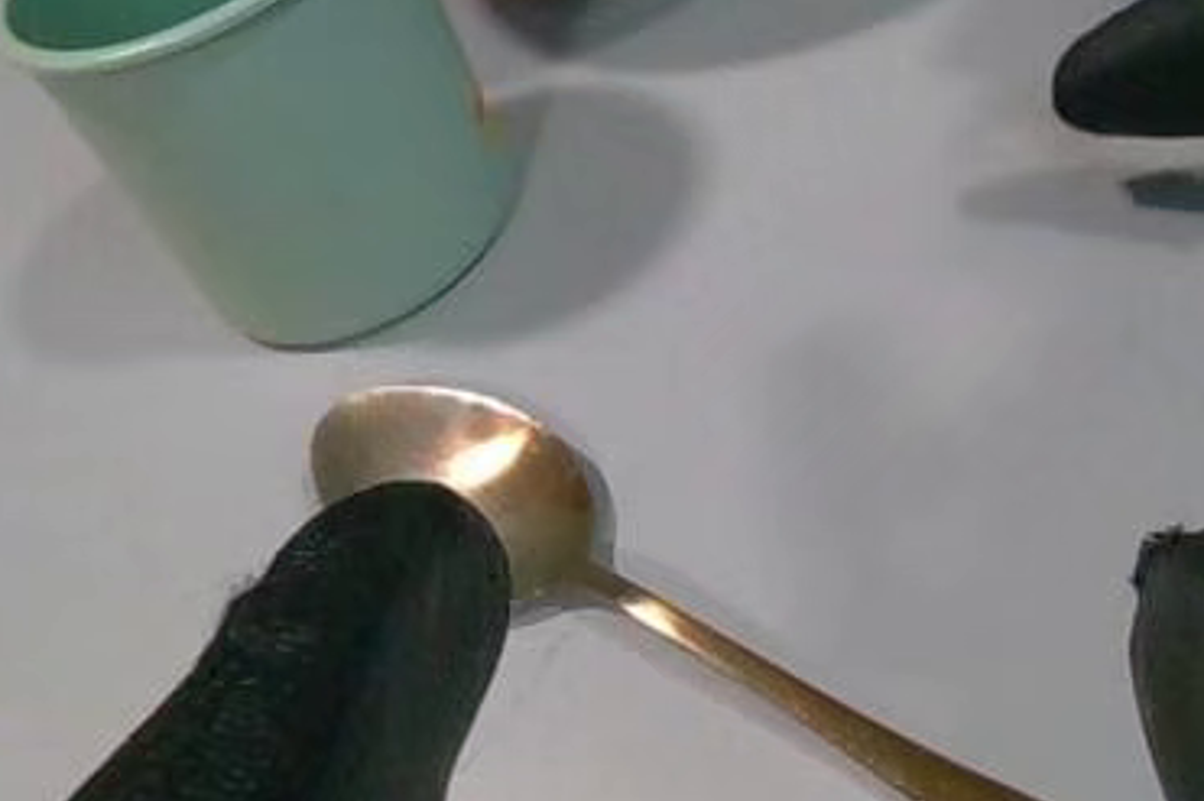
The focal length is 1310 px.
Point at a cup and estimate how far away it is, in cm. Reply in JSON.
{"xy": [232, 24], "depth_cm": 21.7}
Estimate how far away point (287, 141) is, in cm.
23.8
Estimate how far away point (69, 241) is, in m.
0.337
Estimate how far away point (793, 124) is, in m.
0.294
